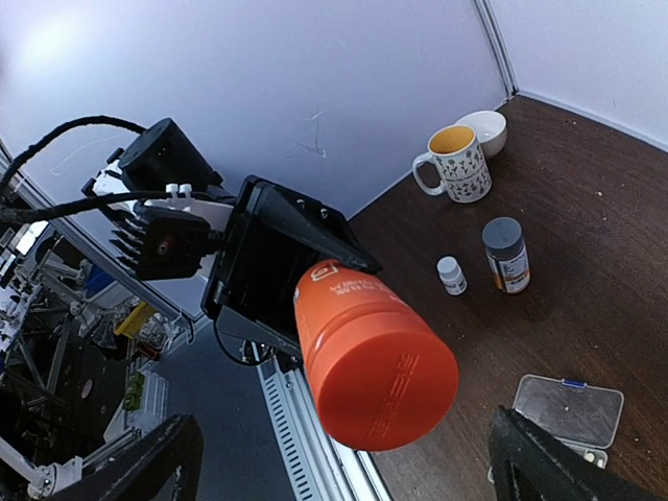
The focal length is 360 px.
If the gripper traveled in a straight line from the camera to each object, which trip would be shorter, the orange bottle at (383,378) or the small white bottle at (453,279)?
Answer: The orange bottle
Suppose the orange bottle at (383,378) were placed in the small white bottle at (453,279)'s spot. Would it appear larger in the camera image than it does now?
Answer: No
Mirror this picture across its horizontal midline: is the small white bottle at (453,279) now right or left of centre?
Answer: Right
